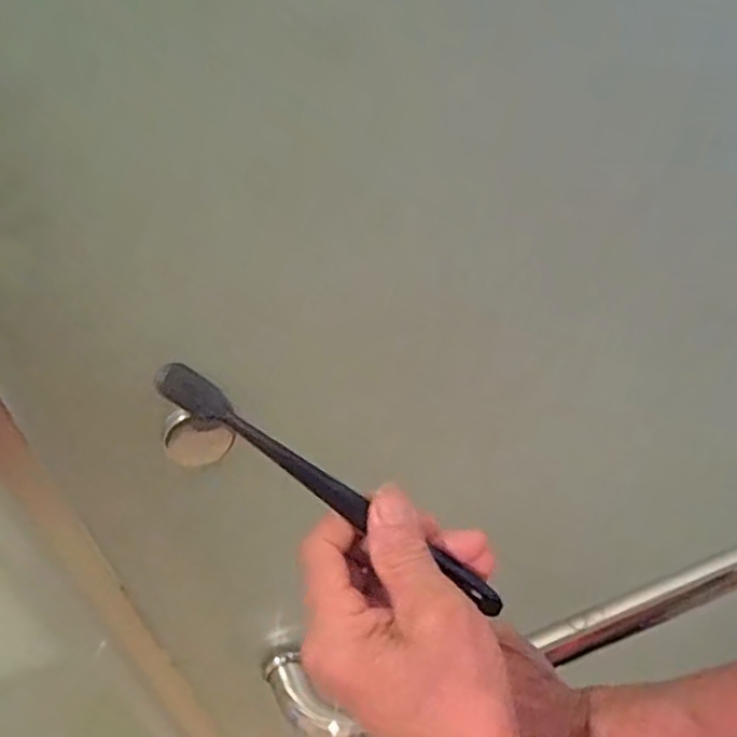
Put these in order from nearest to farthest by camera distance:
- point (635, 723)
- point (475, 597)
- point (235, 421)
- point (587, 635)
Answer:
1. point (235, 421)
2. point (475, 597)
3. point (635, 723)
4. point (587, 635)

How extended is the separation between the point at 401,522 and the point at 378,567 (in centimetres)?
2.0

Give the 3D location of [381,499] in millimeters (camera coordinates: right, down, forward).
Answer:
(5, 53, 266)

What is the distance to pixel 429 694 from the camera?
0.728 feet

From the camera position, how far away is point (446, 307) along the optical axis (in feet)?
1.471

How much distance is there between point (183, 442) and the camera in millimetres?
271

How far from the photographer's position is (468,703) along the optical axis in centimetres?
22.1

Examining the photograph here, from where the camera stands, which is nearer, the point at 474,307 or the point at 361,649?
the point at 361,649

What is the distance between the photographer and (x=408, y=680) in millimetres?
224

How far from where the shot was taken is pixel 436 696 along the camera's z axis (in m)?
0.221

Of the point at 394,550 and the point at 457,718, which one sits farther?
the point at 394,550

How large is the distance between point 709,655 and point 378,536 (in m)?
0.783

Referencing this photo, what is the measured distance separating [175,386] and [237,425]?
0.088ft

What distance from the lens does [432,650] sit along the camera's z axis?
228 millimetres

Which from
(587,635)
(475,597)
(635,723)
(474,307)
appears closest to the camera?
(475,597)

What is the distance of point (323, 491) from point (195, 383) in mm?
67

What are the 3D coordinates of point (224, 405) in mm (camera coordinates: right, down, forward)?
(-53, 14, 244)

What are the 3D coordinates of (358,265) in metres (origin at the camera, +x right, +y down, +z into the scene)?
(-0.007, -0.068, 0.435)

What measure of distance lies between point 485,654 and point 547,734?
5.59 inches

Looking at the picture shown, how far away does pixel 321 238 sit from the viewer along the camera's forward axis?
0.424m

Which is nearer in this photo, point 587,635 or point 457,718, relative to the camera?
point 457,718

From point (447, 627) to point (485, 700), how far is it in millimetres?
26

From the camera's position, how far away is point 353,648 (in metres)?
0.230
